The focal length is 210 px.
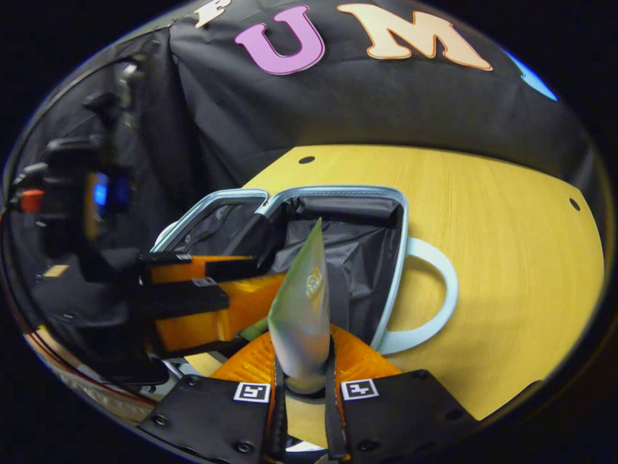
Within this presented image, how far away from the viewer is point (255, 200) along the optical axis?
42.9 centimetres

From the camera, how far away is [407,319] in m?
0.220

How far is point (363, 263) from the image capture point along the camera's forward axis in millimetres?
291

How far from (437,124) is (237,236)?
60.9 cm

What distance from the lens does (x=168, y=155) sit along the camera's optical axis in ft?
1.837

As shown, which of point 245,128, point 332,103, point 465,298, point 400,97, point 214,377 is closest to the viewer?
point 214,377

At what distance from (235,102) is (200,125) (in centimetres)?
20.6

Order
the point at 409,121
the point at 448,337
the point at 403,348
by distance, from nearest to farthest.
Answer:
the point at 403,348, the point at 448,337, the point at 409,121

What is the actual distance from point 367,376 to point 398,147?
2.204 feet

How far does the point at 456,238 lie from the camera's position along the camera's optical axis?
0.941ft

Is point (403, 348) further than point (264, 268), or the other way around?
point (264, 268)

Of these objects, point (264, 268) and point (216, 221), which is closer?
point (264, 268)

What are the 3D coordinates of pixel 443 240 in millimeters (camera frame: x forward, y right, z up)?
(293, 225, -14)

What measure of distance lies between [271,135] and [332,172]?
0.345m

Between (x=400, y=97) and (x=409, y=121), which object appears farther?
(x=409, y=121)

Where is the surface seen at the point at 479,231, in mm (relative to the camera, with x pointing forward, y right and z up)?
(278, 309, 5)

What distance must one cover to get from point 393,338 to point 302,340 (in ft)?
0.459

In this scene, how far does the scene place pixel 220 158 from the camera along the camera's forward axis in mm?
806

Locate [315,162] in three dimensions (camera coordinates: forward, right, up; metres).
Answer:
(0.621, 0.021, 0.251)

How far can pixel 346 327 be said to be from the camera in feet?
0.756

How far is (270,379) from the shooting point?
7.0 cm

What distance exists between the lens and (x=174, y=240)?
37.7 centimetres

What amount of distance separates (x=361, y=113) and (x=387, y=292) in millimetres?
575
